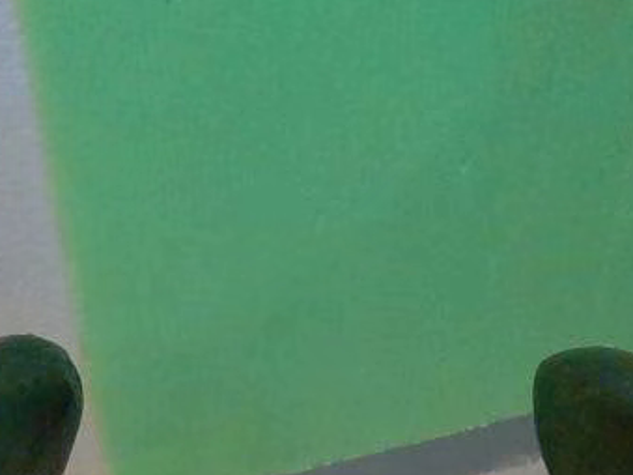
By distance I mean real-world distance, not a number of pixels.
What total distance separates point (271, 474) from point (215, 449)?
0.03 metres

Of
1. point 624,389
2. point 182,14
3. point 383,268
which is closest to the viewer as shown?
point 624,389

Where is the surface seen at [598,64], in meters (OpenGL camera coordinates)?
(0.106, 0.065, -0.305)

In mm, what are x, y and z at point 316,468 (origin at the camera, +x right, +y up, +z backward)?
(0, -114, -368)

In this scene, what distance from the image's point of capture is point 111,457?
324 mm

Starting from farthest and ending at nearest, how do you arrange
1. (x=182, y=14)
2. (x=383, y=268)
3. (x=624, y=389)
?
(x=383, y=268)
(x=182, y=14)
(x=624, y=389)

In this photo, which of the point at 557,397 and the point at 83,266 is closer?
the point at 557,397

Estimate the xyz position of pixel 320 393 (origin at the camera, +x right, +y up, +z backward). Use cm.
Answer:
(0.2, -7.1, -34.4)

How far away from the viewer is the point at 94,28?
0.24m

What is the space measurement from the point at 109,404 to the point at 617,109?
0.24 m

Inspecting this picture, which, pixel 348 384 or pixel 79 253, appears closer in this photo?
pixel 79 253

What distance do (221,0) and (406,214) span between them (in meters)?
0.11

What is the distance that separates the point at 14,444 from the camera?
76 mm

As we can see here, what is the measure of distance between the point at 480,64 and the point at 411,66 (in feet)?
0.09

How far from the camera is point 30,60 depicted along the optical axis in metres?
0.24

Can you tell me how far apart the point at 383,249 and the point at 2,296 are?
0.15 metres

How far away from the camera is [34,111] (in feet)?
0.81

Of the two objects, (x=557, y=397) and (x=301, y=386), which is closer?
(x=557, y=397)

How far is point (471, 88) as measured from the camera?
29.3 centimetres

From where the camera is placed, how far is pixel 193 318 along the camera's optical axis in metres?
0.30

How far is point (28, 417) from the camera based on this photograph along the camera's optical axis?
0.264 feet

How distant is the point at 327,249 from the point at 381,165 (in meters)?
0.04

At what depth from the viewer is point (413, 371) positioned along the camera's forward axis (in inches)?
13.99
